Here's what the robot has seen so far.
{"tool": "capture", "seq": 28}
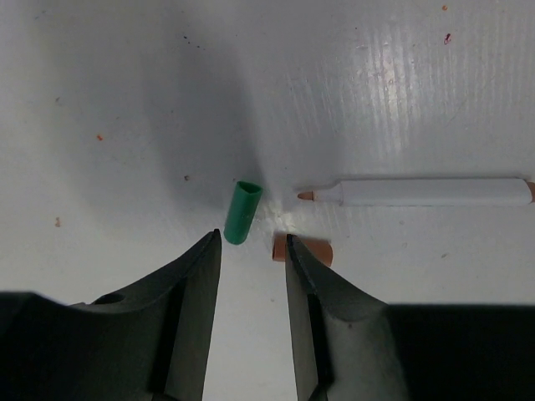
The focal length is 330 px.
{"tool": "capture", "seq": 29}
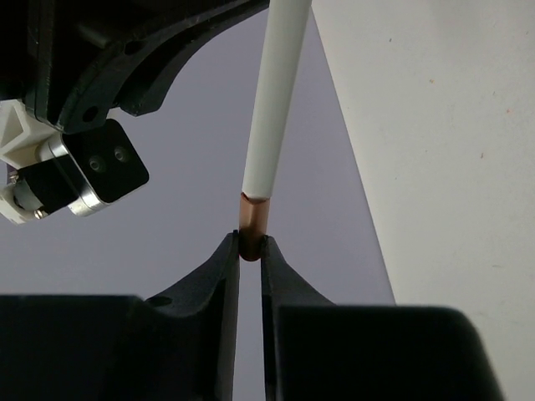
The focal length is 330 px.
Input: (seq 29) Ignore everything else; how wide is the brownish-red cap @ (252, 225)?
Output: 0.4 in
